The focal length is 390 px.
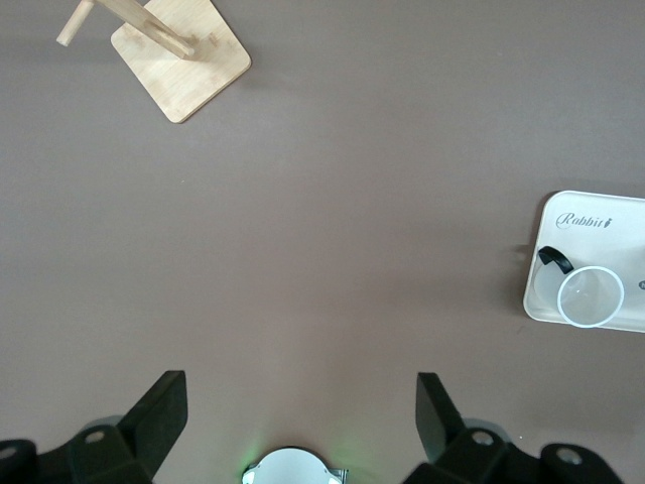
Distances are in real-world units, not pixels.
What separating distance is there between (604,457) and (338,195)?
0.686 meters

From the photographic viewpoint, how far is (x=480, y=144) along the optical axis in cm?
61.7

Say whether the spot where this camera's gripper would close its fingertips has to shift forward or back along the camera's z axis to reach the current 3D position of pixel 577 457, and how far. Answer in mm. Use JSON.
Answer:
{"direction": "back", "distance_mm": 70}

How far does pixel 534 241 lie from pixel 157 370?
699 mm

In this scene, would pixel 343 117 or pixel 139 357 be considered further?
pixel 139 357

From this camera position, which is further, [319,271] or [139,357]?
[139,357]

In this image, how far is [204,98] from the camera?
0.611m

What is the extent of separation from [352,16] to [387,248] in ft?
1.192

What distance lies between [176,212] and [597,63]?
70.0 cm

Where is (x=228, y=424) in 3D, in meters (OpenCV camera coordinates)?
(-0.183, 0.333, 0.728)

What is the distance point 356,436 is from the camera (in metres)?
0.723

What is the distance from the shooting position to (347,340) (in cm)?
68.8

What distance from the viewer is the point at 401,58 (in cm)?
59.7

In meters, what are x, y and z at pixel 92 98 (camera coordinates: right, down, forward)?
(-0.377, -0.239, 0.624)

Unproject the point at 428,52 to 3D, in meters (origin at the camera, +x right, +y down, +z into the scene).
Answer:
(0.158, -0.295, 0.593)

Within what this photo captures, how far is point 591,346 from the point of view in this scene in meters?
0.675

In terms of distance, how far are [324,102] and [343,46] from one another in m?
0.087

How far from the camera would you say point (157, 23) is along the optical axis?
485 mm

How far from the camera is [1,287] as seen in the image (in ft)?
2.268

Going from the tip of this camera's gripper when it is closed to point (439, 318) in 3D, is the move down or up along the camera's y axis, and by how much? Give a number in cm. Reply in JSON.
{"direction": "down", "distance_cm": 6.2}

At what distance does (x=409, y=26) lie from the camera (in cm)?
58.7

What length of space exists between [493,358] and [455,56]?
50.5 cm

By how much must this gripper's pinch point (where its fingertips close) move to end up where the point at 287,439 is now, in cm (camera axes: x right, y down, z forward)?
(-6.1, 30.0, 56.6)

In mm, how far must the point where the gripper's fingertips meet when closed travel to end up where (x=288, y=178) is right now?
506
